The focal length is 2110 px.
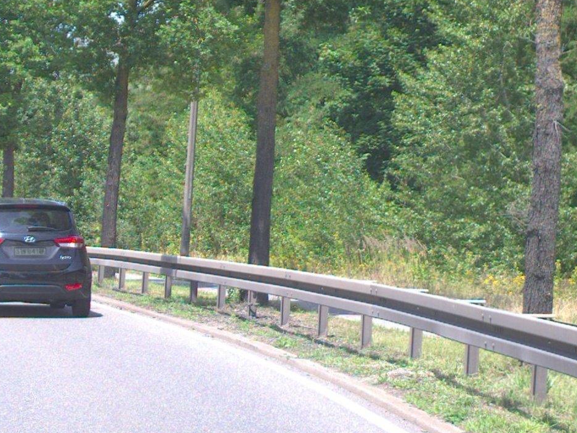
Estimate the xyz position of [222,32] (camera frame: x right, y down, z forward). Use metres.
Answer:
(-1.27, -3.52, 40.78)

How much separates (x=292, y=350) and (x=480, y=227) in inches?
858

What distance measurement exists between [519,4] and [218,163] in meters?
18.1

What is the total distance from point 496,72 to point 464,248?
152 inches

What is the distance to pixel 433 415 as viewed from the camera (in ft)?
48.1

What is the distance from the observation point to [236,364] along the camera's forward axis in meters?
19.8

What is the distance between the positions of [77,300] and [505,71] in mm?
16992

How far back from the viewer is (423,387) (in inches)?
641

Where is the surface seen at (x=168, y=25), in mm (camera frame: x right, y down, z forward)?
(-2264, -3585, 39845)

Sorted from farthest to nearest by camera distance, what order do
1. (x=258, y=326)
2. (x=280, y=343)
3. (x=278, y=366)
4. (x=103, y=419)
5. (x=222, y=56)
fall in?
(x=222, y=56)
(x=258, y=326)
(x=280, y=343)
(x=278, y=366)
(x=103, y=419)

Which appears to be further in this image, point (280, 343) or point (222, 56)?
point (222, 56)

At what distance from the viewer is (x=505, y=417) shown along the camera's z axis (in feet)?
46.2

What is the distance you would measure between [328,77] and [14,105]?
18.0 meters

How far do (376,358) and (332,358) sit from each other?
81 cm

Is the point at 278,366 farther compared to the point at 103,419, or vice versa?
the point at 278,366

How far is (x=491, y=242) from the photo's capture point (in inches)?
1713

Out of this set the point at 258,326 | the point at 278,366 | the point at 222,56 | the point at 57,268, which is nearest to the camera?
the point at 278,366

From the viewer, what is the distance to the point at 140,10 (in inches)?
1581

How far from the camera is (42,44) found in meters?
49.8

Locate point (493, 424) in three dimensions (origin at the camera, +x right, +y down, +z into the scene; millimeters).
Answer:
(1330, 1337, 13725)

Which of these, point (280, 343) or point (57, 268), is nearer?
point (280, 343)

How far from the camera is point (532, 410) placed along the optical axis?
1475 cm

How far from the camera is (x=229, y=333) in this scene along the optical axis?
2406 centimetres
